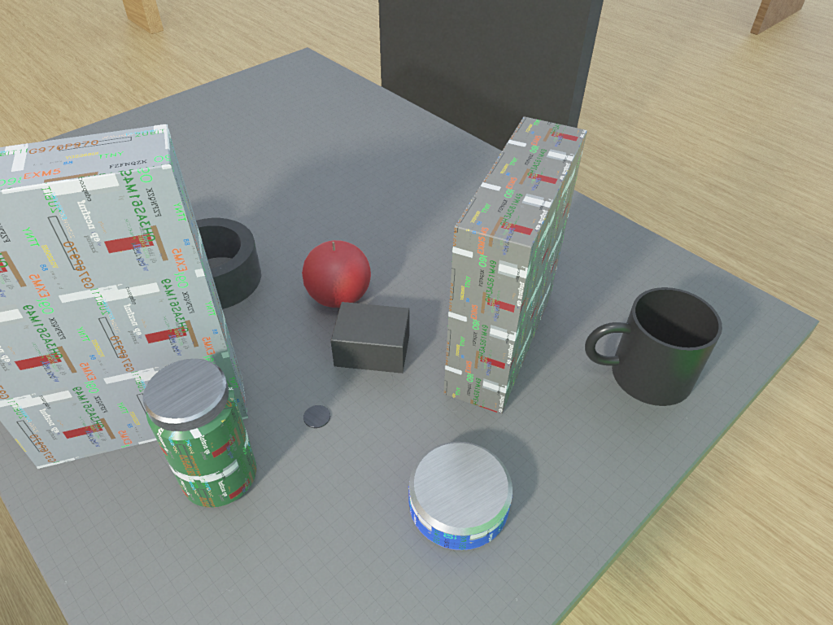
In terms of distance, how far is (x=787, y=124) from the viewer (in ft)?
7.951

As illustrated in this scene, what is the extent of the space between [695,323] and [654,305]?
4.2 cm

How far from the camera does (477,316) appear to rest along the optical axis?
21.18 inches

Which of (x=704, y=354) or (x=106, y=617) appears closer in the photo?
(x=106, y=617)

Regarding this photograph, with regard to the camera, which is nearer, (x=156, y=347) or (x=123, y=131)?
(x=123, y=131)

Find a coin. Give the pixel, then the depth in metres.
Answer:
(316, 417), 0.610 metres

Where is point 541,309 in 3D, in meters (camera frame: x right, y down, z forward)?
(0.131, -0.003, 0.677)

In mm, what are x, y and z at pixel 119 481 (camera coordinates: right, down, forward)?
(-260, 148, 563)

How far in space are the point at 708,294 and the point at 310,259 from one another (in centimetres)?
45.1

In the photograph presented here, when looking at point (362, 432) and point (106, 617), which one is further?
point (362, 432)

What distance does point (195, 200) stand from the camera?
85.1 centimetres

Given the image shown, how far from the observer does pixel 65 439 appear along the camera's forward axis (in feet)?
1.821

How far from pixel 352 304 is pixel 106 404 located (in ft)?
0.799

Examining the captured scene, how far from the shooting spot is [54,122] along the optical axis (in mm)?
2389

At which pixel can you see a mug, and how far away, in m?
[653, 359], 0.587 m

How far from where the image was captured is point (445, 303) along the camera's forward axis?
2.366 feet

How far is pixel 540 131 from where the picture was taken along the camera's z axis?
1.902 feet

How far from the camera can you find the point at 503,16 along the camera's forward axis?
150.4cm

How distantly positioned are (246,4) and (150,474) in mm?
3177
